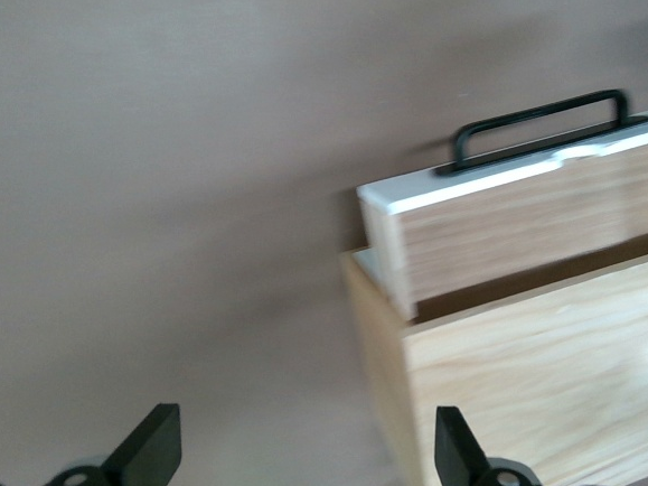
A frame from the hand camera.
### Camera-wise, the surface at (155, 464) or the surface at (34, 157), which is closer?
It looks like the surface at (155, 464) is nearer.

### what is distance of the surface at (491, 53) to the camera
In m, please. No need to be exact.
The depth is 0.48 metres.

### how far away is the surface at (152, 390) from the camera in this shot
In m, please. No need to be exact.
0.51 metres, roughly.

